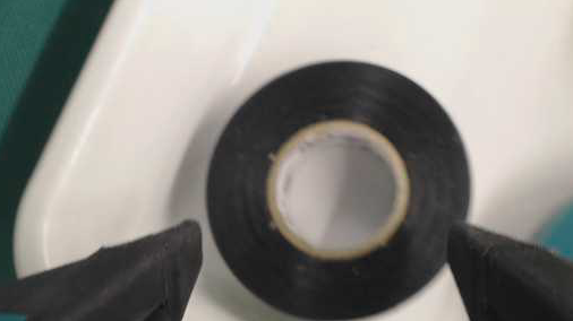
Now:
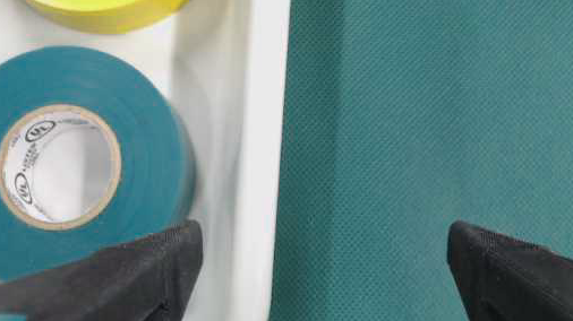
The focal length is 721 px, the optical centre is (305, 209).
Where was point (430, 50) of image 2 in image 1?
out of view
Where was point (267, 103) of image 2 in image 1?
out of view
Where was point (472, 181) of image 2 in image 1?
out of view
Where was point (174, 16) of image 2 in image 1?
out of view
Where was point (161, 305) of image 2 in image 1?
on the gripper
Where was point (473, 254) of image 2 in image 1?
on the gripper
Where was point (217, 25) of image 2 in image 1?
out of view
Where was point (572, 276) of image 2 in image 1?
on the gripper
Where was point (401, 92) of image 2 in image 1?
out of view
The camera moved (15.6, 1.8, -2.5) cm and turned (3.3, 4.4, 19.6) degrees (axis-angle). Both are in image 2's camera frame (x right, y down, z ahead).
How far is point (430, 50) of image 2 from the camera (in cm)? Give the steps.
In image 1: out of view, so can't triangulate
Estimated depth ≈ 22.7 cm
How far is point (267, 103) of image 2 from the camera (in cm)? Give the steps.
In image 1: out of view, so can't triangulate
Estimated depth ≈ 18.6 cm
